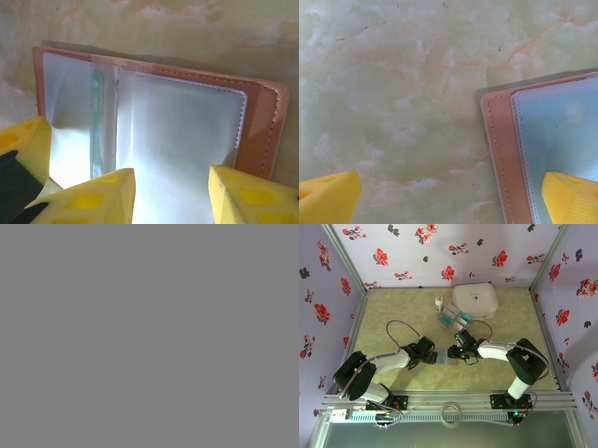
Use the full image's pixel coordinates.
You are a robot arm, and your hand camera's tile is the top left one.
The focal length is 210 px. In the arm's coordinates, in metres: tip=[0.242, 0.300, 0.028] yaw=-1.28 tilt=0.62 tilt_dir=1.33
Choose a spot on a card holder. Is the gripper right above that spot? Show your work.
Card holder: at (265, 120)
Where the gripper would land: (186, 164)
Error right in the image ~ 0.035 m
Error up in the image ~ 0.025 m
Image right, in the arm's axes = (cos(yaw), sin(yaw)) = (cos(-1.28), sin(-1.28)) = (0.287, -0.958)
Image up, in the arm's axes = (-sin(yaw), cos(yaw)) = (0.958, 0.287)
Move = error right * image right + error up * image up = 0.035 * (0.287, -0.958) + 0.025 * (0.958, 0.287) = (0.034, -0.026) m
Target = tip + move = (0.242, 0.300) + (0.034, -0.026) = (0.276, 0.274) m
Length of the move = sqrt(0.034**2 + (-0.026)**2) = 0.043 m
Lined up (within 0.02 m)? 0.043 >= 0.02, so no
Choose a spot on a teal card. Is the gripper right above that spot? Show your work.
Teal card: at (96, 120)
Where the gripper would land: (186, 164)
Error right in the image ~ -0.059 m
Error up in the image ~ 0.016 m
Image right, in the arm's axes = (cos(yaw), sin(yaw)) = (cos(-1.28), sin(-1.28)) = (0.287, -0.958)
Image up, in the arm's axes = (-sin(yaw), cos(yaw)) = (0.958, 0.287)
Move = error right * image right + error up * image up = -0.059 * (0.287, -0.958) + 0.016 * (0.958, 0.287) = (-0.002, 0.061) m
Target = tip + move = (0.242, 0.300) + (-0.002, 0.061) = (0.240, 0.361) m
Length of the move = sqrt((-0.002)**2 + 0.061**2) = 0.061 m
Lined up (within 0.02 m)? 0.061 >= 0.02, so no
